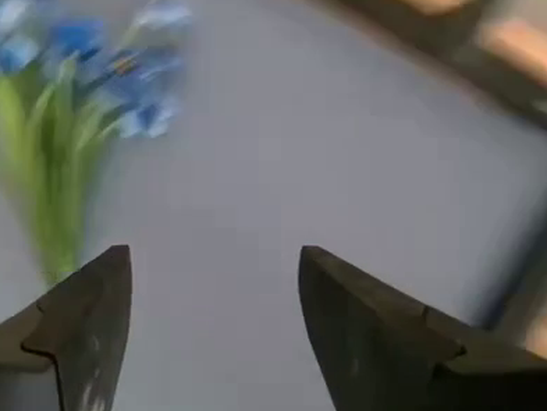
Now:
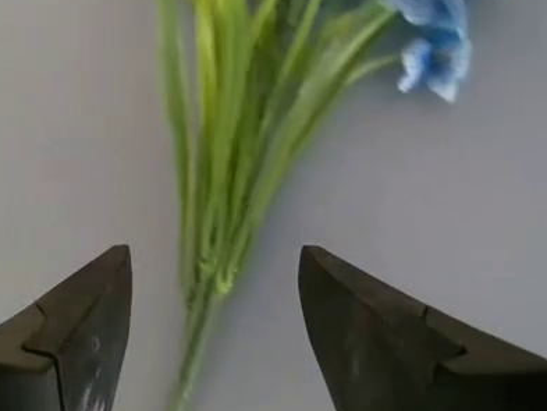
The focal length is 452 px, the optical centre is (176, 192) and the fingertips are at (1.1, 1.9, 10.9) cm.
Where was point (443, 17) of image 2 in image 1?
[136, 96]
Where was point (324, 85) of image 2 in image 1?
[85, 147]
